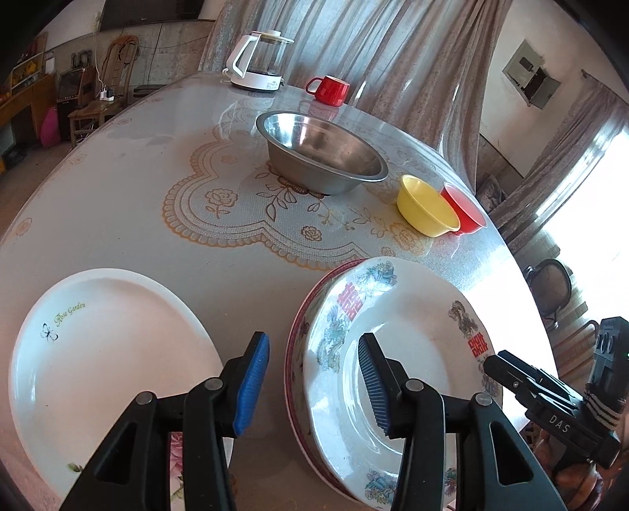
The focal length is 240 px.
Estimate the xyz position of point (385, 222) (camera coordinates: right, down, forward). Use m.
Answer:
(0.095, -0.068, 0.299)

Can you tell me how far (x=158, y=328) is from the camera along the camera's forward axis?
0.390ft

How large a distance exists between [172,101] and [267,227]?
0.383m

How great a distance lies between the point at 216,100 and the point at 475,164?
2.090 metres

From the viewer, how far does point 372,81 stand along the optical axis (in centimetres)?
131.8

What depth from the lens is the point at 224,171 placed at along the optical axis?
0.790 feet

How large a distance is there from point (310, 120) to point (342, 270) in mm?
244

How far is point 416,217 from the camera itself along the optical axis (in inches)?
11.80

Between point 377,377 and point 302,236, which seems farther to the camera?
point 302,236

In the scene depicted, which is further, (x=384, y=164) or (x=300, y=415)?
(x=384, y=164)

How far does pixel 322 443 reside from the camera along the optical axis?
0.313 feet

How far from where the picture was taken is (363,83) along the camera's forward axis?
1.304m

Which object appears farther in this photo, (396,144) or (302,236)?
(396,144)

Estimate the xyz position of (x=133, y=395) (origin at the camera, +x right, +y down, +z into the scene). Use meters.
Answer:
(-0.102, 0.069, 0.097)

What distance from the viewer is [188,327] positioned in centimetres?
11.4

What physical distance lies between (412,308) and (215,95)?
1.785ft

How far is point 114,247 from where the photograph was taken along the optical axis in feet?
0.473
